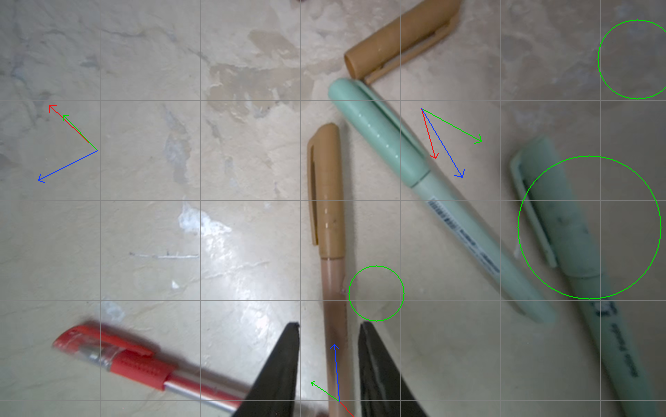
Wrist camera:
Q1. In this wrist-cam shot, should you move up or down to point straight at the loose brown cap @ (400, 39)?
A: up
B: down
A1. A

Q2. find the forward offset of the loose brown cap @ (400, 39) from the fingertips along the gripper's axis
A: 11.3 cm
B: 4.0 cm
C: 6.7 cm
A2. C

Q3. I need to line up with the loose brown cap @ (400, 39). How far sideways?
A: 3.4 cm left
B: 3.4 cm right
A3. B

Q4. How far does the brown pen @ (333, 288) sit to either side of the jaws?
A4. 0.3 cm right

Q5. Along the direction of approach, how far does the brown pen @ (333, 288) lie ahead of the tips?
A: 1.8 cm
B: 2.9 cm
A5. A

